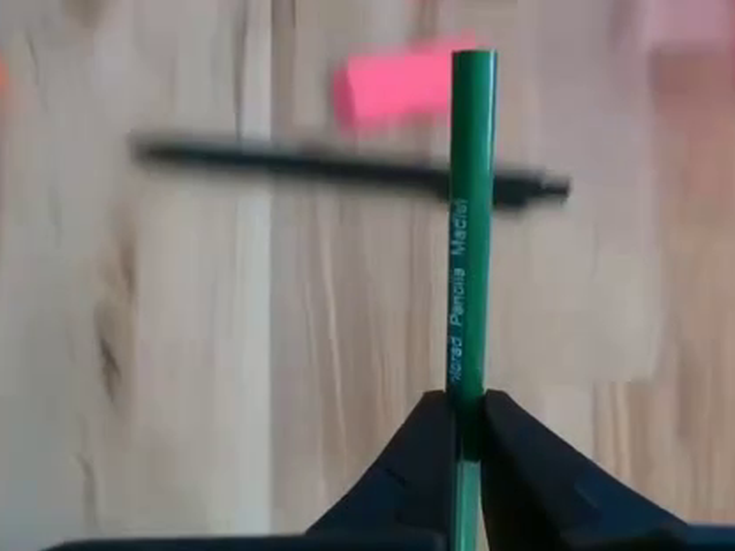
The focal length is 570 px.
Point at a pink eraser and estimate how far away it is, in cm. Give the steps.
Location: (396, 80)
Opposite edges: (400, 51), (413, 115)
Span in pixels = √((413 - 400)² + (115 - 51)²) = 65 px
Physical span ≈ 2.3 cm
Depth = focal length × physical span / span in pixels = 570 × 2.3 / 65 = 20.2 cm
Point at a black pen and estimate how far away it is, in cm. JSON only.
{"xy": [352, 166], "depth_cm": 19.3}
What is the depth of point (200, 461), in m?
0.182
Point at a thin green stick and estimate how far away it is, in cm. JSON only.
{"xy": [470, 211], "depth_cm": 9.0}
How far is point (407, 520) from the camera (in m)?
0.062
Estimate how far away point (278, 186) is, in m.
0.191
